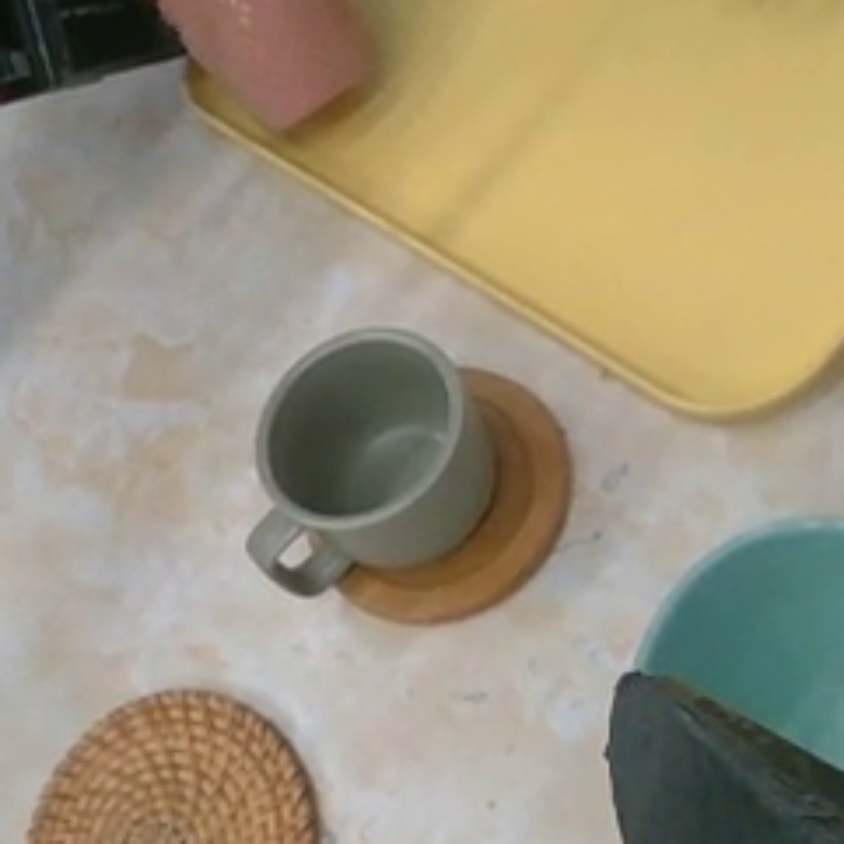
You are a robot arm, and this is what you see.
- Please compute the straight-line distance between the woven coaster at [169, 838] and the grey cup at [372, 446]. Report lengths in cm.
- 14.4 centimetres
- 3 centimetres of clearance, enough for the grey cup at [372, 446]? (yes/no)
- no
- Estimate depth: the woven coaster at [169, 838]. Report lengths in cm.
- 44.5 centimetres
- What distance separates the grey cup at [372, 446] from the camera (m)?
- 0.452 metres
